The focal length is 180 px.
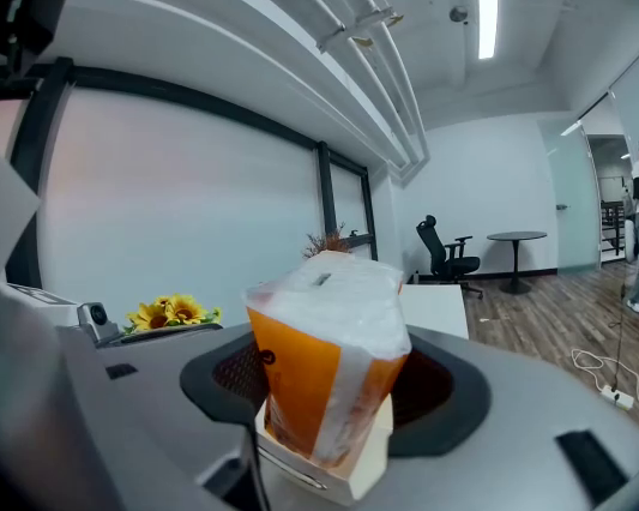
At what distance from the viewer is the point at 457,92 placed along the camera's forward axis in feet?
6.047

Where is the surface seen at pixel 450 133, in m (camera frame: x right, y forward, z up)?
(2.140, 2.134, 1.978)

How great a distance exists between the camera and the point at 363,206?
2168 mm

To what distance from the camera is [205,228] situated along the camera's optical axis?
82.3cm

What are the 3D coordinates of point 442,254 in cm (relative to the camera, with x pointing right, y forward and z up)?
(171.8, 220.3, -2.3)

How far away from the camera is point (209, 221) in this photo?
0.837m

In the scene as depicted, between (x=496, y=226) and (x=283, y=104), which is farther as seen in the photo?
(x=496, y=226)

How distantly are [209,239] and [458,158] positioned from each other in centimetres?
340.2

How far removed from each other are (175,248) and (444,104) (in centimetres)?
398.2

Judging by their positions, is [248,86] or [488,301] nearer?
[248,86]

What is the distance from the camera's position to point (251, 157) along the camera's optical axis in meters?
1.004

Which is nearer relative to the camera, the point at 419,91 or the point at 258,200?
the point at 258,200

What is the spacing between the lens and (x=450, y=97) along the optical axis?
76.52 inches

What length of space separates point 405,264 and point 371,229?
98.8 cm

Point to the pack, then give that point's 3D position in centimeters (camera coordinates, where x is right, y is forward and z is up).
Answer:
[325, 368], at (0.2, 7.9, -5.3)

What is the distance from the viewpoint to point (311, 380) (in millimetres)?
82

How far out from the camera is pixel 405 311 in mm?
518

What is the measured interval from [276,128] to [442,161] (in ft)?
8.959
